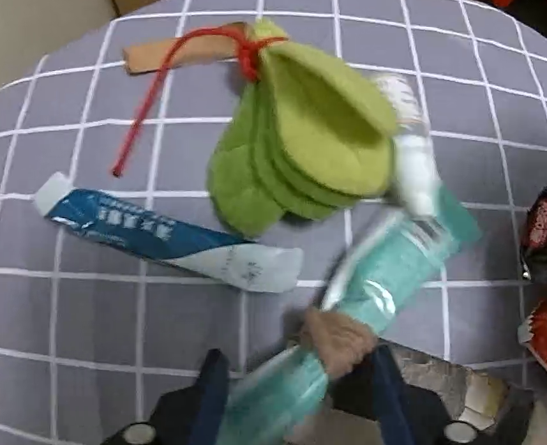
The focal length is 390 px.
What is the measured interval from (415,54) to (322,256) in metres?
0.114

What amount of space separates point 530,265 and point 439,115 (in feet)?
0.254

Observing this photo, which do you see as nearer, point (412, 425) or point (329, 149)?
point (412, 425)

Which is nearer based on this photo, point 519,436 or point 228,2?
point 519,436

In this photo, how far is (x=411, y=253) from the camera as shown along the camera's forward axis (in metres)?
0.135

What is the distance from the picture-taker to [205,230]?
0.134 metres

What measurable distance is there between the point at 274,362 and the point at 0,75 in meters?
0.641

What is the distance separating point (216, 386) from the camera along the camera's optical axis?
0.095m

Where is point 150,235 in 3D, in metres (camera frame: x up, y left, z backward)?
(-0.004, 0.042, -0.131)

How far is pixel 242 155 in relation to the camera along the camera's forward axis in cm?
14.4

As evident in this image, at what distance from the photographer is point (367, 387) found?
0.393 feet

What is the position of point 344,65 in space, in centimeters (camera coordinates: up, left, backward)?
(5.2, -2.3, -12.1)

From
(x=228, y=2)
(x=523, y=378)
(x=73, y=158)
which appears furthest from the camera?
(x=228, y=2)

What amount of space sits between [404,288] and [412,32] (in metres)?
0.135

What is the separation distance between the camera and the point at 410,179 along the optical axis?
13.9 cm

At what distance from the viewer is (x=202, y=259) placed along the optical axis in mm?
130

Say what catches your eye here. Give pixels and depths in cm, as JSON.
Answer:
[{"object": "teal tube", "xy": [358, 293], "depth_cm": 12.5}, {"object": "round table", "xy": [52, 318], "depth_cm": 13.3}, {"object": "blue-and-white sachet", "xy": [166, 242], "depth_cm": 13.1}]

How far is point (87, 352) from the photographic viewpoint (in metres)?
0.130
